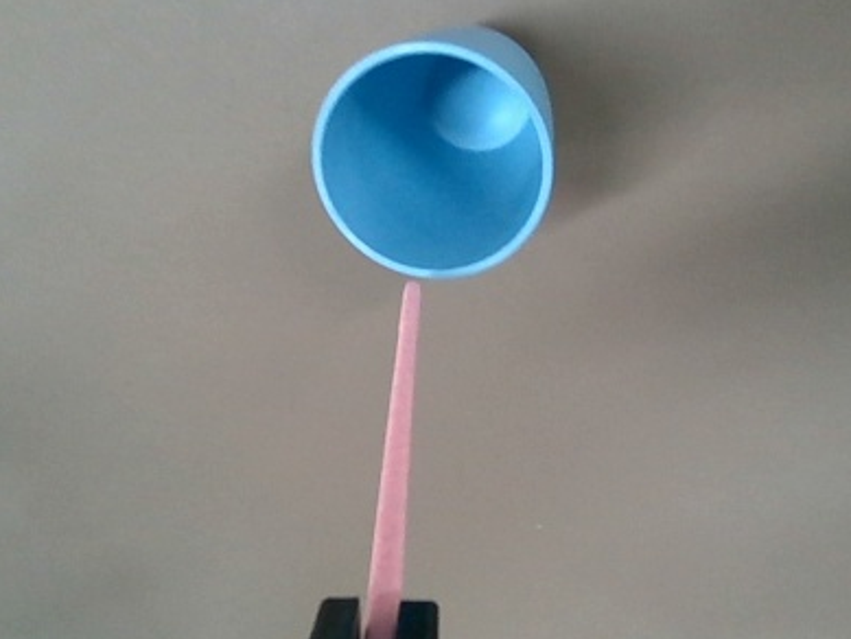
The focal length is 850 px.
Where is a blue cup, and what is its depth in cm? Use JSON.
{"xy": [436, 132], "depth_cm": 36.8}
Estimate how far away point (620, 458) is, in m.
0.44
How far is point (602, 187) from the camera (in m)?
0.37
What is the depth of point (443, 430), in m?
0.45
